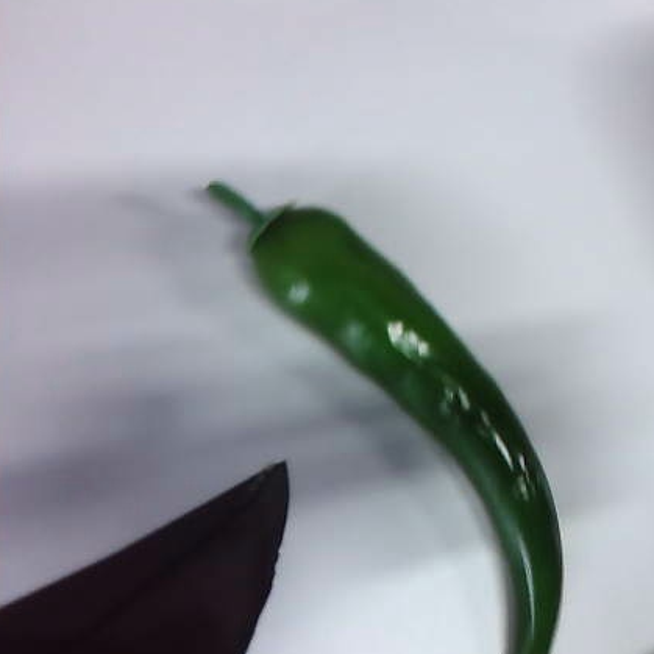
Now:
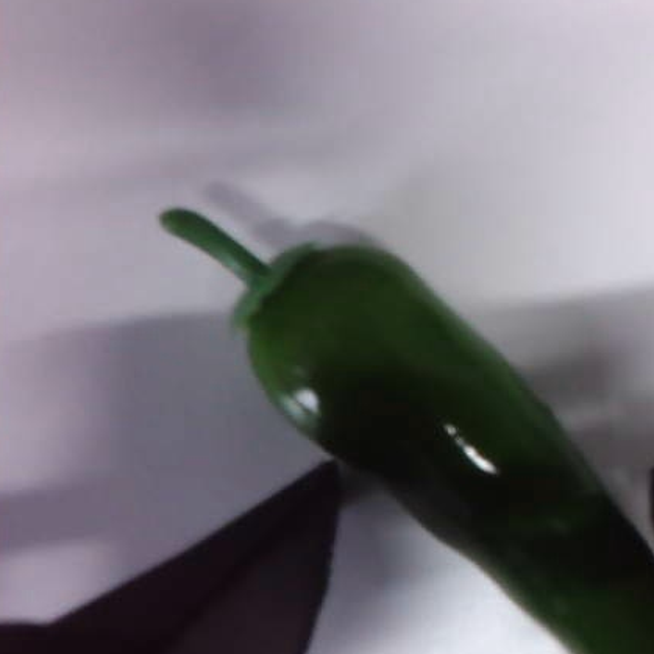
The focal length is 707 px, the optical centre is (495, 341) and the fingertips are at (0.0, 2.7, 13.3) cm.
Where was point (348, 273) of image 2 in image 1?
[314, 219]
